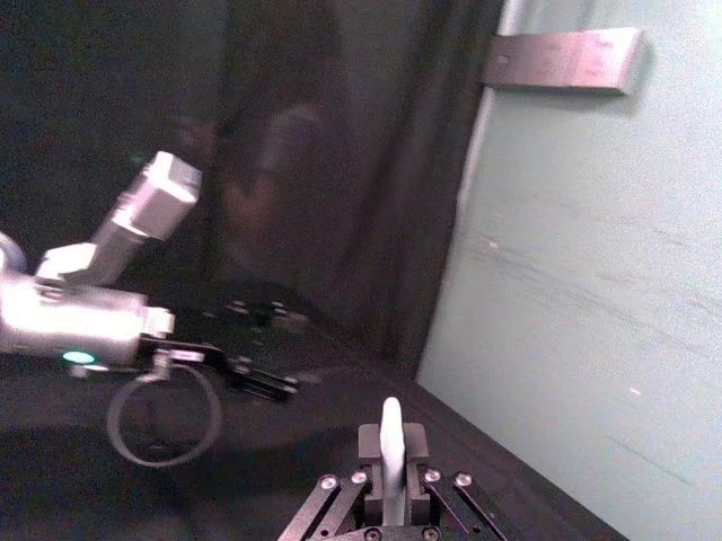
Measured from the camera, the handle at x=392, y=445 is 143 millimetres away.
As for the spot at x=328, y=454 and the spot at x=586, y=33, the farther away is the spot at x=586, y=33.
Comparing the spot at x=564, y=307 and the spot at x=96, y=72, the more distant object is the spot at x=564, y=307.
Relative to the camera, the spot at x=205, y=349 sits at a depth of 367 millimetres.
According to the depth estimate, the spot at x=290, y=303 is 833 millimetres from the camera.
